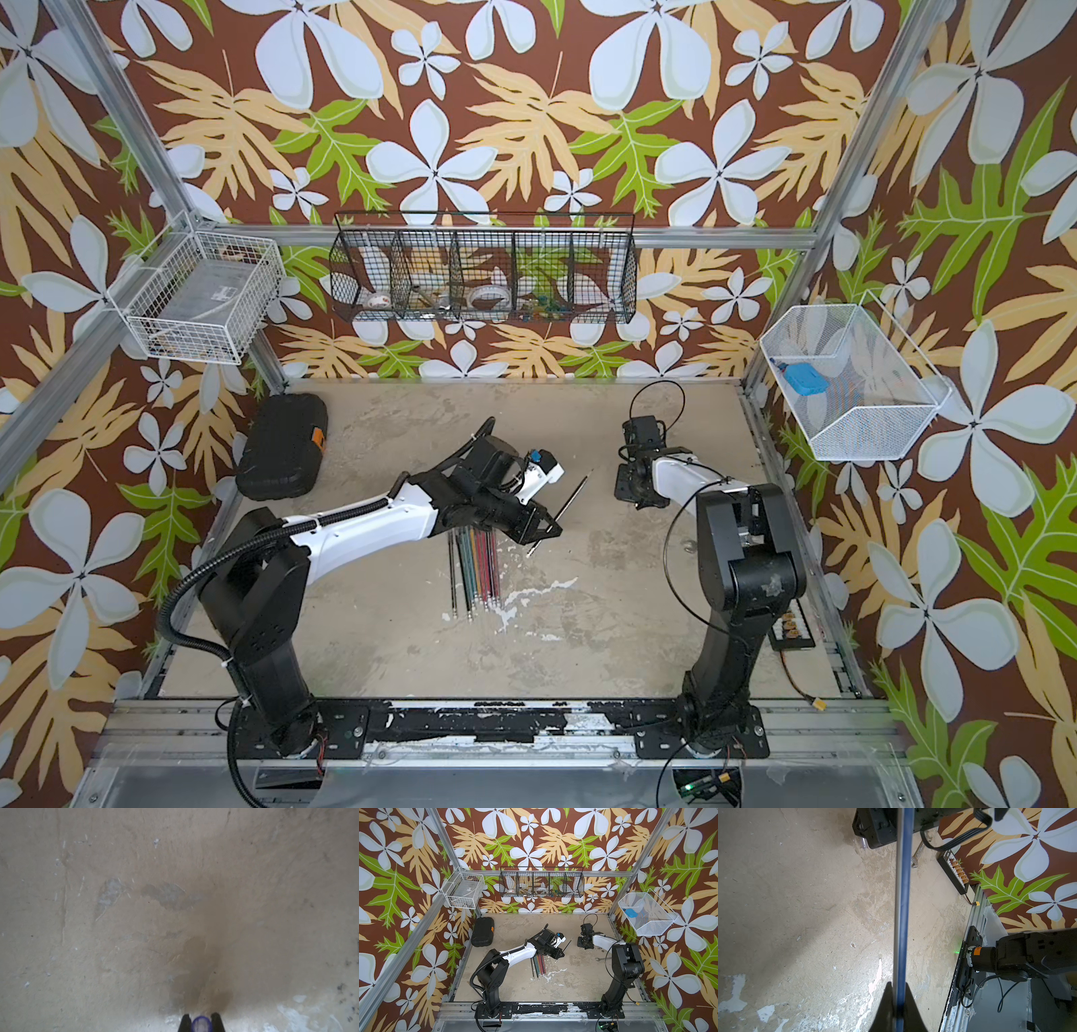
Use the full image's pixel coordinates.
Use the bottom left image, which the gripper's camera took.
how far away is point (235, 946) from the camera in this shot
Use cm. ~10.7 cm
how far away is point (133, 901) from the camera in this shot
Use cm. ~11.5 cm
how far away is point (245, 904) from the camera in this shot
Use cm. ~10.7 cm
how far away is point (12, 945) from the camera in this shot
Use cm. ~12.4 cm
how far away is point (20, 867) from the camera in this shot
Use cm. ~12.4 cm
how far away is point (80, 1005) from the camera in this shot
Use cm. ~11.8 cm
